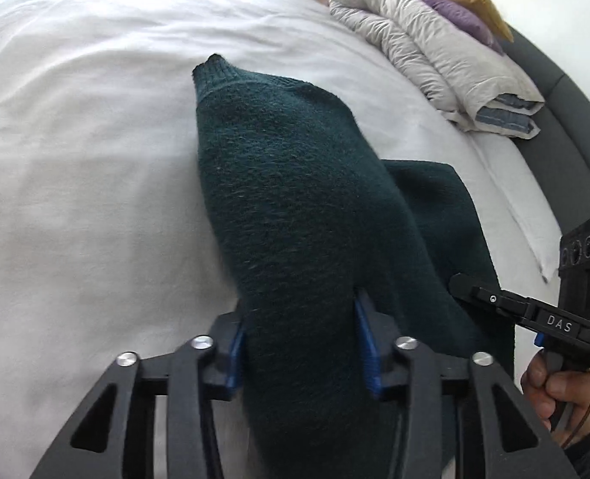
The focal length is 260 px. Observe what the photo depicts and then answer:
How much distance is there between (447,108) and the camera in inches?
27.65

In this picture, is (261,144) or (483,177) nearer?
(261,144)

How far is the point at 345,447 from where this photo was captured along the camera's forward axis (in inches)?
3.59

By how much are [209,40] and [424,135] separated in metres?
0.434

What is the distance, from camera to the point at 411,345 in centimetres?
7.5

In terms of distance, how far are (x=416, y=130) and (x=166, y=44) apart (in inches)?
17.77

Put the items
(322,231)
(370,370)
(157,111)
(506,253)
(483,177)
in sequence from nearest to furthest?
(370,370) → (322,231) → (157,111) → (506,253) → (483,177)

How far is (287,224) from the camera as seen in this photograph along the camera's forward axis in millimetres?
108

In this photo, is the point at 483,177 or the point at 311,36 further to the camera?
the point at 483,177

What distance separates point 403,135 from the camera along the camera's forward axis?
15.17 inches

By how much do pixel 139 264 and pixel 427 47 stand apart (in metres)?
1.072

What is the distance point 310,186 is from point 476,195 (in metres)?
0.527

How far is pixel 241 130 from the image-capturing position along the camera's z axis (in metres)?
0.125

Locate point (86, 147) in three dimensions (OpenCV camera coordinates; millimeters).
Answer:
(-137, -56, 122)

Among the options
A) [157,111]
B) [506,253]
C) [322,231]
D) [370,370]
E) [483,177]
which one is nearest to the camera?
[370,370]

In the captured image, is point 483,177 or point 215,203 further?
point 483,177

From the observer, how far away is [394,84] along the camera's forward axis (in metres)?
0.579

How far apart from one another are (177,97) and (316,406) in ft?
0.761

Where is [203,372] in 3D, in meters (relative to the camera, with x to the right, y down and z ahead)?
(-0.029, 0.042, 0.071)

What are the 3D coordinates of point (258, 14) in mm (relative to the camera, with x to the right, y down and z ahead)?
(-86, -484, 408)

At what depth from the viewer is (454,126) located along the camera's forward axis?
0.717m

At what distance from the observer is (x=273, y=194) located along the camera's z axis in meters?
0.111

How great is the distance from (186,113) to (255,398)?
0.198m
